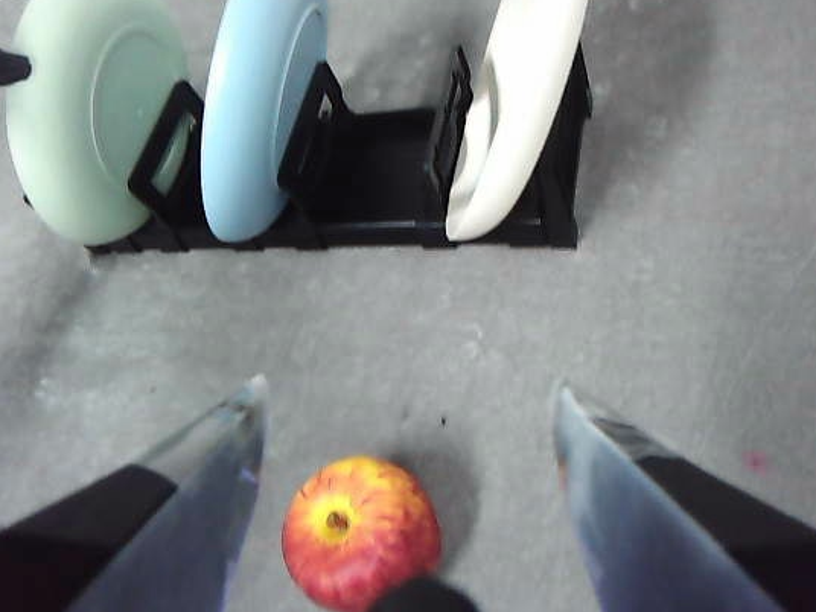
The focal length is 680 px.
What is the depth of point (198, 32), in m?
0.690
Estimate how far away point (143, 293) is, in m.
0.526
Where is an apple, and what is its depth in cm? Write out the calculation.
Pixel: (361, 530)
Endpoints: (289, 574), (422, 490)
Apparent size = √((422 − 289)² + (574 − 490)²) = 157 px
Actual size ≈ 7.1 cm
Distance from the camera = focal length × actual size / apparent size = 680 × 7.1 / 157 = 30.8 cm
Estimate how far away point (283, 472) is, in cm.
40.9
